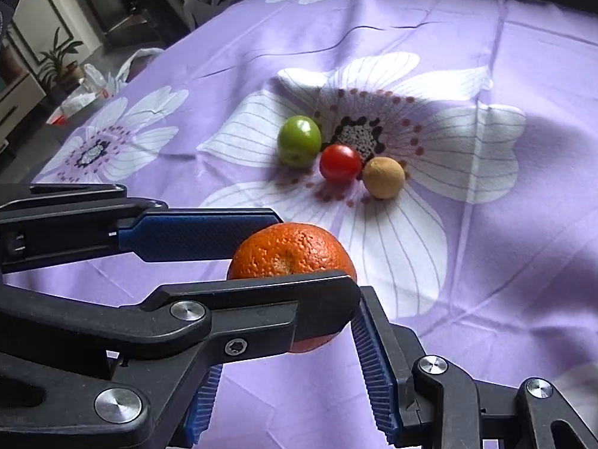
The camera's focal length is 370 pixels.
The distance between the lens and the purple floral cloth is 20 cm.
